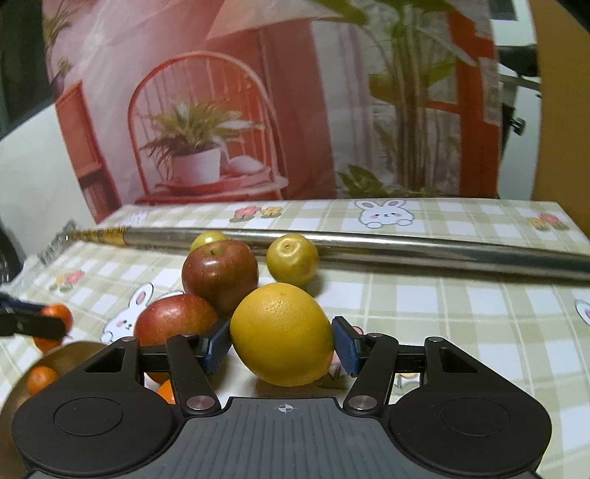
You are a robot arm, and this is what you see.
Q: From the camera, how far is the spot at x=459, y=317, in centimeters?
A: 18.1 cm
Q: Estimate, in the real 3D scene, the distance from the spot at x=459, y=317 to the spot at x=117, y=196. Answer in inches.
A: 35.7 in
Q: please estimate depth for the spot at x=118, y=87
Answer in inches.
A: 21.0 in
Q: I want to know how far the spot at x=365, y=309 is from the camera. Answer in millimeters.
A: 213 mm
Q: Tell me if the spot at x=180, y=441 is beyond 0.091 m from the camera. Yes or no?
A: no
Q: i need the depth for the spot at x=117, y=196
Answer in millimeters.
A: 747 mm
